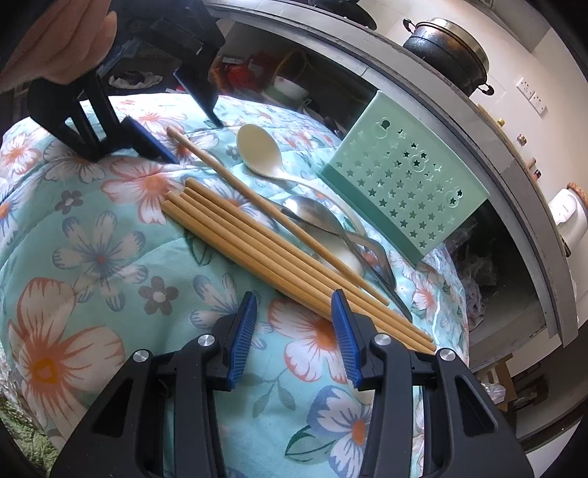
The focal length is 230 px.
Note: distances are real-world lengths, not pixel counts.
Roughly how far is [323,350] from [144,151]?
175mm

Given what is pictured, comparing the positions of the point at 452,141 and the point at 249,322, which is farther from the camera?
the point at 452,141

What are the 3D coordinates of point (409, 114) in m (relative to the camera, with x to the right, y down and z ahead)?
(0.136, -0.147, 0.203)

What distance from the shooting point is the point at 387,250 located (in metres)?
0.238

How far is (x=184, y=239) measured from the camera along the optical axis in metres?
0.112

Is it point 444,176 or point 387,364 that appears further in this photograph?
point 444,176

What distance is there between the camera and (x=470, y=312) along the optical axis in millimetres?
529

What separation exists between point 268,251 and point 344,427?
11.4 cm

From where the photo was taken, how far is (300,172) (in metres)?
0.253

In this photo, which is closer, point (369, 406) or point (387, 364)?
point (387, 364)

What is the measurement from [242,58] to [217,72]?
5.77 inches

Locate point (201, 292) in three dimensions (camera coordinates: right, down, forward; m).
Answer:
(-0.043, 0.023, 0.099)

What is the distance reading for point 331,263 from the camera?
16.3 cm

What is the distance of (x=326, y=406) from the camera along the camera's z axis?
9.4 cm

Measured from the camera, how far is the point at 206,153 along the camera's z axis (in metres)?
0.161

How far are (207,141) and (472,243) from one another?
0.880m

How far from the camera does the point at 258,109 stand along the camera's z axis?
0.318 meters

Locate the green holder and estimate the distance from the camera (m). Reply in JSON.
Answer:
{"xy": [404, 184], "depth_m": 0.242}
